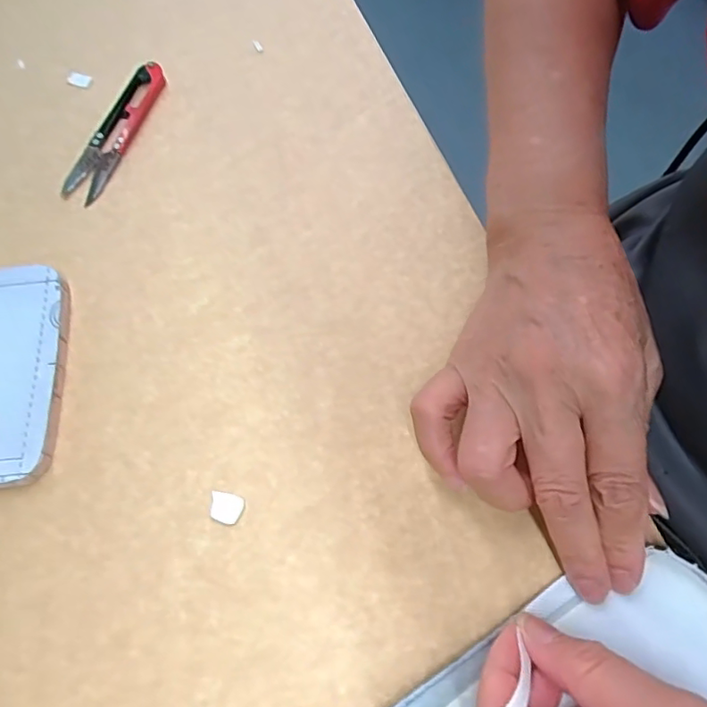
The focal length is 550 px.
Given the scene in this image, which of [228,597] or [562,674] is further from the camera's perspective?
[228,597]

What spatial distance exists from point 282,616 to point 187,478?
0.076 metres

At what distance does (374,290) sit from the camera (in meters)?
0.294

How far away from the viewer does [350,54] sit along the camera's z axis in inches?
14.07

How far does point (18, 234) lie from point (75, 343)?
8.2 cm

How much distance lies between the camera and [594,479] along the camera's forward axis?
213 mm

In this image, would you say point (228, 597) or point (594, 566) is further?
point (228, 597)

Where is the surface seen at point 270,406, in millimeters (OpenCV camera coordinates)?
(-41, 26, 273)

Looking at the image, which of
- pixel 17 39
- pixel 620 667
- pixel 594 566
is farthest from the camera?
pixel 17 39

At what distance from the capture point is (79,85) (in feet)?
1.181

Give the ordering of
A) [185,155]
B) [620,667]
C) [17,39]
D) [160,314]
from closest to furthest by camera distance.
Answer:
[620,667] < [160,314] < [185,155] < [17,39]

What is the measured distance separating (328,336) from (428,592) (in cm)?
12.8

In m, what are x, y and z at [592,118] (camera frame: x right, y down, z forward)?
(0.111, -0.110, 0.258)

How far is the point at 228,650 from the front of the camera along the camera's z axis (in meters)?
0.233

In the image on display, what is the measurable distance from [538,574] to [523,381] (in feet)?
0.286

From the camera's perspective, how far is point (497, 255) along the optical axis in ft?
0.858

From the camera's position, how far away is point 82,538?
9.92 inches

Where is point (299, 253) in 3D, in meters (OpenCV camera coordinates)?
(-0.030, -0.055, 0.304)

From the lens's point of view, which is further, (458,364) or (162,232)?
(162,232)

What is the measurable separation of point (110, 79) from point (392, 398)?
0.925ft

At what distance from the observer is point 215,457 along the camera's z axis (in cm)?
26.5

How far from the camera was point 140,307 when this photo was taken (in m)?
0.296

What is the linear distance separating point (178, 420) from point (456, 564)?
14.7 cm
